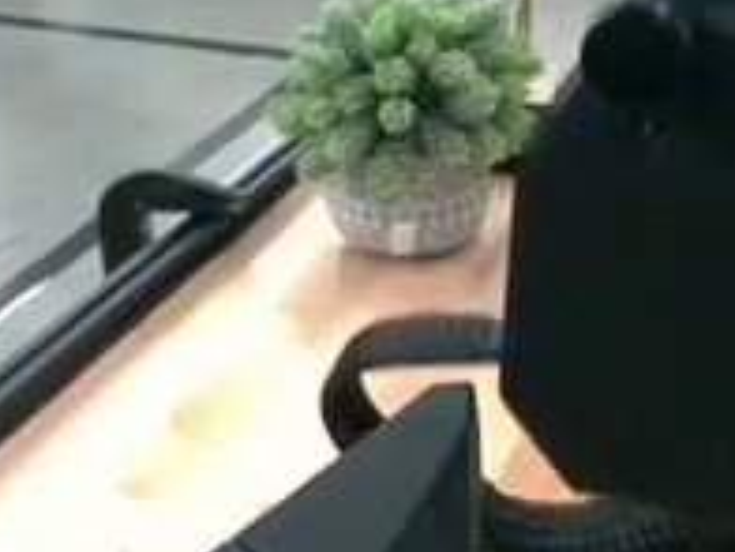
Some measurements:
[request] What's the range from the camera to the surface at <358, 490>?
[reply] 8.4 cm
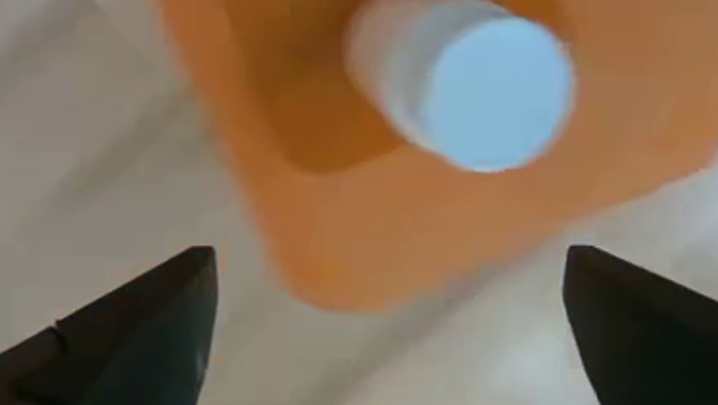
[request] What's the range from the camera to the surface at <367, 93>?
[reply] 18.3 cm
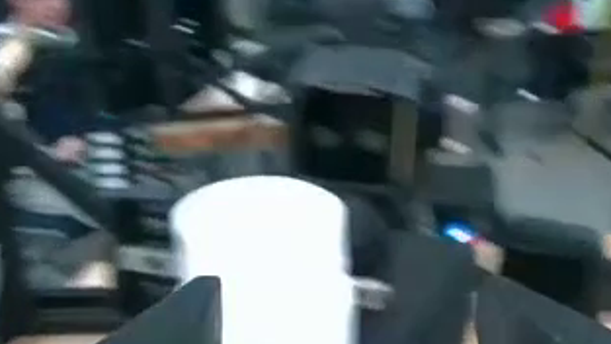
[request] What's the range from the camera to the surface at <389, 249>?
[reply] 21.6 cm
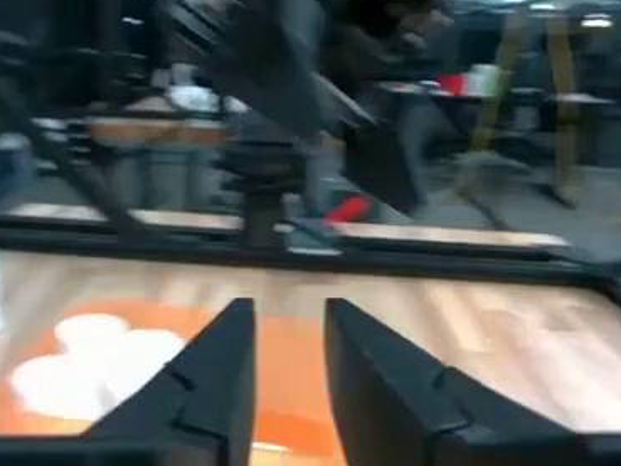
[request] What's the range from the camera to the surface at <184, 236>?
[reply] 62.6 cm
